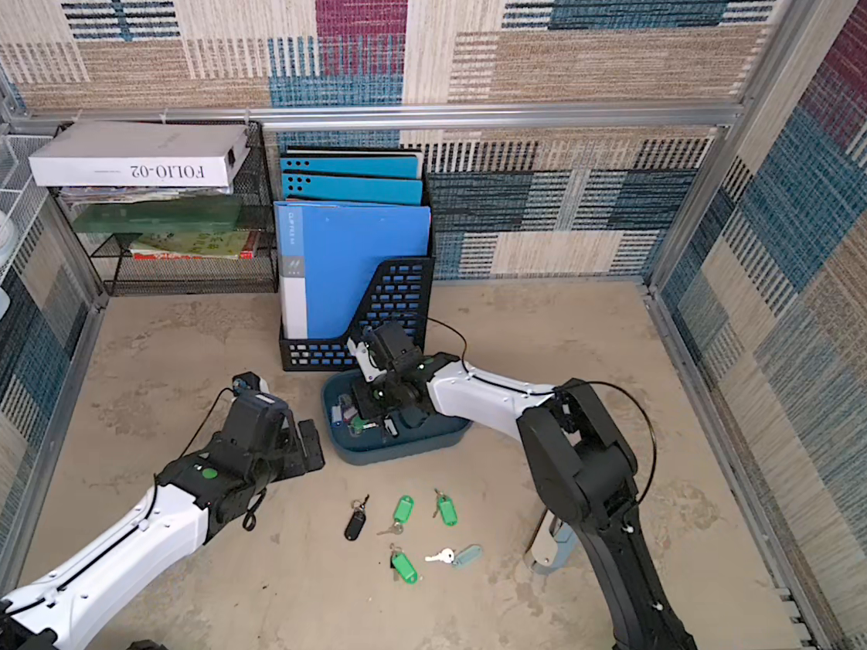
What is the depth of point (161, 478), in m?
0.586
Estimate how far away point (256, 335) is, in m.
1.152
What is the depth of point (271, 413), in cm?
65.6
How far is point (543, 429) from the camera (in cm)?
59.6
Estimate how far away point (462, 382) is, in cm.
73.2
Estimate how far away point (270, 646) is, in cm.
80.7
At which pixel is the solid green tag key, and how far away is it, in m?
(402, 566), 0.866 m
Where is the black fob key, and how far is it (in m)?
(355, 524), 0.913 m
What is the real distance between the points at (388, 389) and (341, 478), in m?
0.180
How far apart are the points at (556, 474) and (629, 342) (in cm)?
64.8
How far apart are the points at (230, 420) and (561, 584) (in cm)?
55.4
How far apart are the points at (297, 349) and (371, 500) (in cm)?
29.3
